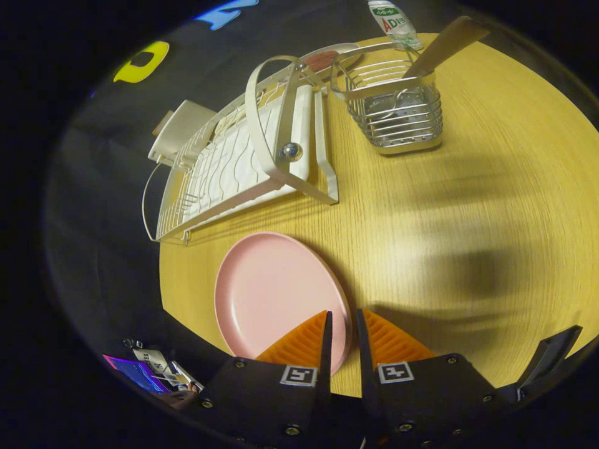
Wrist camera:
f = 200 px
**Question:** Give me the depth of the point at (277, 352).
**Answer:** 8.6 cm.

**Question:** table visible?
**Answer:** Yes.

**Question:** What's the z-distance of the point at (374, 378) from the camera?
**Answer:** 5.6 cm.

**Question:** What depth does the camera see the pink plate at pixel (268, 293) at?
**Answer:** 22.6 cm.

